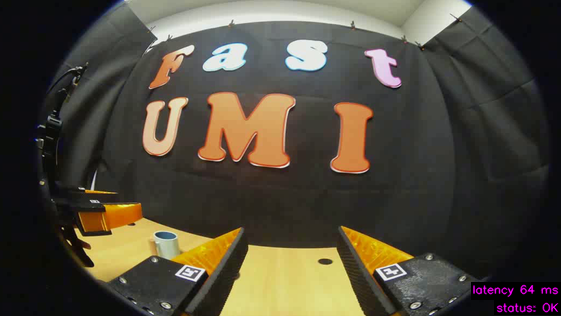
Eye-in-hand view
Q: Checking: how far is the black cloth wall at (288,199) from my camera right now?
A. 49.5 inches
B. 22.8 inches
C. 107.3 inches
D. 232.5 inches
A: B. 22.8 inches
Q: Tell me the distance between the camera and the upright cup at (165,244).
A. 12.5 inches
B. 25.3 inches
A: A. 12.5 inches
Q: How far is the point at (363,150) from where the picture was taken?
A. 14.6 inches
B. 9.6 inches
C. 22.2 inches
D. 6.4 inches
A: C. 22.2 inches
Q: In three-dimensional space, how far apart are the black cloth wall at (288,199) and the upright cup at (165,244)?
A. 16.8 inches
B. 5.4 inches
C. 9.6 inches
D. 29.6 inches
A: A. 16.8 inches
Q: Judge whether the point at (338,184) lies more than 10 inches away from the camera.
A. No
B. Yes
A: B. Yes
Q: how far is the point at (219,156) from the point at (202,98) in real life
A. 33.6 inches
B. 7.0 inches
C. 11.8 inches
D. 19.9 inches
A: C. 11.8 inches
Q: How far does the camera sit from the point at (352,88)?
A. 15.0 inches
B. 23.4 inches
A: B. 23.4 inches
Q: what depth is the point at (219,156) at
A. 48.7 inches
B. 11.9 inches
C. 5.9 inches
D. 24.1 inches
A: D. 24.1 inches
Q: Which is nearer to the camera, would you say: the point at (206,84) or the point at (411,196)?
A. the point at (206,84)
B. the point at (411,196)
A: B. the point at (411,196)
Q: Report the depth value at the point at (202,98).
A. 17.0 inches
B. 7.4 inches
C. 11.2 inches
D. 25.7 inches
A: D. 25.7 inches
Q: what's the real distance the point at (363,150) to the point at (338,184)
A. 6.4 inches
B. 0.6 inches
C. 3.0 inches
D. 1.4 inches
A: A. 6.4 inches
